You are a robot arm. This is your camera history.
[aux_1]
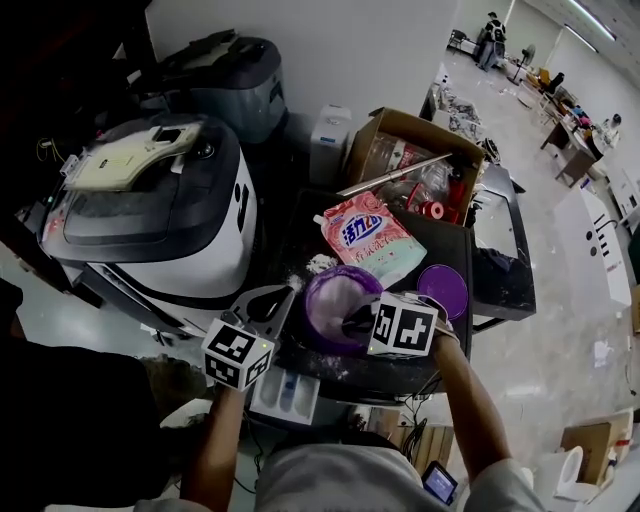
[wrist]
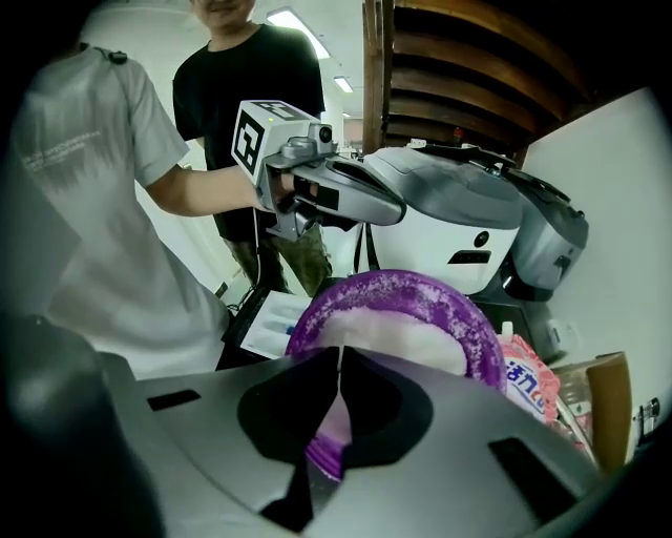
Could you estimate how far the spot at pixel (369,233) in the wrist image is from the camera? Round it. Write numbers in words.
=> Sixty centimetres
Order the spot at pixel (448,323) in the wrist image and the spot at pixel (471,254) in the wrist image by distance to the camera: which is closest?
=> The spot at pixel (448,323) in the wrist image
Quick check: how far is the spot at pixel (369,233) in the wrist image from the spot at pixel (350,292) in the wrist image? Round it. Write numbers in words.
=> Forty-eight centimetres
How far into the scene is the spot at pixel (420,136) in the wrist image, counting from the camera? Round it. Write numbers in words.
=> One hundred ten centimetres
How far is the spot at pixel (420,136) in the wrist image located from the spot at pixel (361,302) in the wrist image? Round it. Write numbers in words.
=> One hundred seventy-one centimetres
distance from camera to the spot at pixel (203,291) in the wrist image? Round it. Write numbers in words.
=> Twenty-six centimetres
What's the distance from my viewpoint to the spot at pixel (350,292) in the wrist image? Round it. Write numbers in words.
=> Fifteen centimetres
